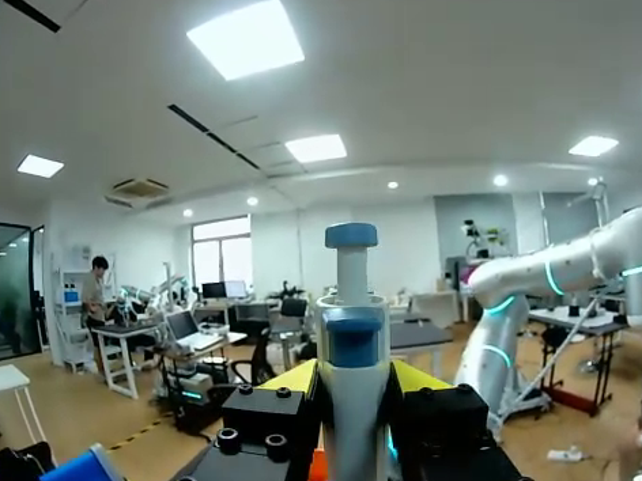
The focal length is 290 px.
<question>does the camera sit more than 0.69 m from the spot at pixel [332, 26]
True or false?</question>
<answer>true</answer>
<question>does the camera sit more than 3 m from the spot at pixel [310, 68]
True or false?</question>
<answer>false</answer>
<question>does the camera sit more than 6 m from the spot at pixel [483, 129]
True or false?</question>
<answer>false</answer>
<question>does the camera sit more than 10 m from the spot at pixel [211, 224]
True or false?</question>
<answer>false</answer>
<question>does the camera sit more than 6.6 m from the spot at pixel [411, 165]
True or false?</question>
<answer>false</answer>
<question>does the camera sit more than 4 m from the spot at pixel [548, 80]
True or false?</question>
<answer>false</answer>
